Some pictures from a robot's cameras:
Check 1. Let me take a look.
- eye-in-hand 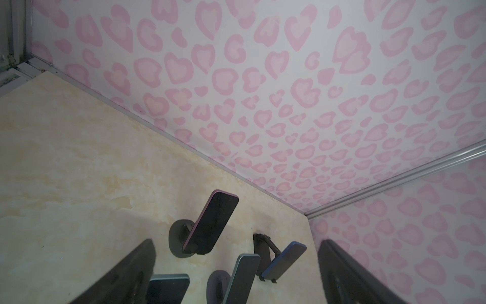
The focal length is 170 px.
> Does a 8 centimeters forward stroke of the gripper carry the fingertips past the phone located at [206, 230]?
No
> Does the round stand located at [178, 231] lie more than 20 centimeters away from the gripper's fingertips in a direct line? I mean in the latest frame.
Yes
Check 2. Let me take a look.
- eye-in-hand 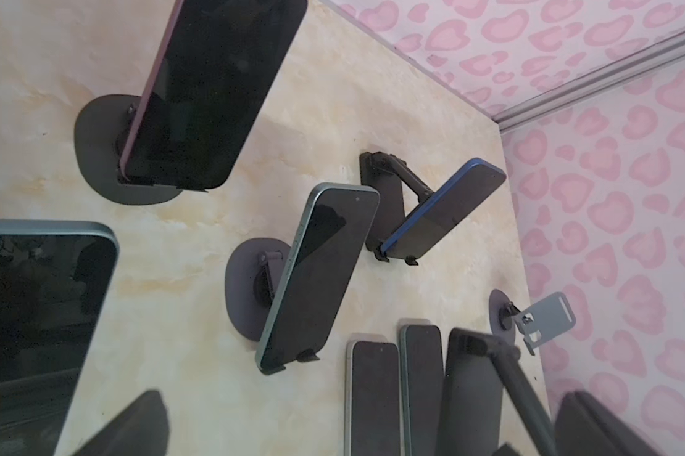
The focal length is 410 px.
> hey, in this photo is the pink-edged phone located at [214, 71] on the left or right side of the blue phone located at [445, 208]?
Left
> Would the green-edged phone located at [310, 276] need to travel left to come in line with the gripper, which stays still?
No
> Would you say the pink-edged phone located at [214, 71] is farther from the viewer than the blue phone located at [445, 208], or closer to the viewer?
Closer
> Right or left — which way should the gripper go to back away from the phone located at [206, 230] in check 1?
Right
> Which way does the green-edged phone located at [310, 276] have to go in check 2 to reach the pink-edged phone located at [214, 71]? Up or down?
Up
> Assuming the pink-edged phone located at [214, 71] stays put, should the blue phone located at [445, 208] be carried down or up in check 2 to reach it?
Up
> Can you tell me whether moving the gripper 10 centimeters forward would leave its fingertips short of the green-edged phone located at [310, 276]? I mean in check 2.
Yes
